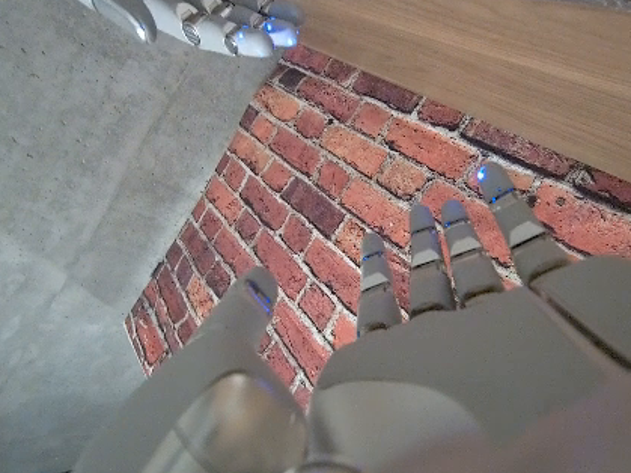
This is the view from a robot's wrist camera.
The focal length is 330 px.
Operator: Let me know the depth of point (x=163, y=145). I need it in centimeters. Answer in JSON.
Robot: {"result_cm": 94}
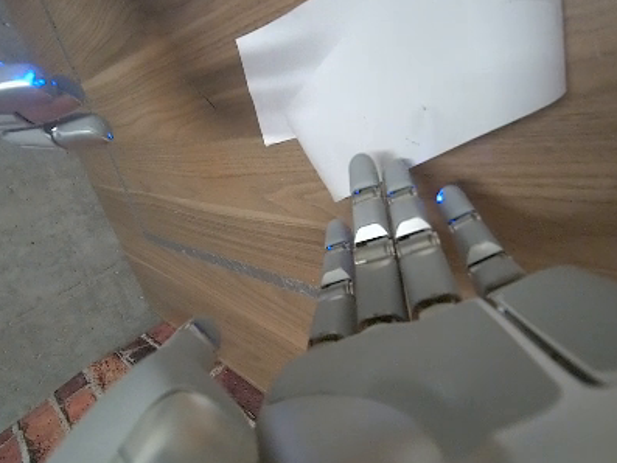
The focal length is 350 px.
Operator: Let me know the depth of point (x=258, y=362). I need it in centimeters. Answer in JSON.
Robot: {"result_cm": 56}
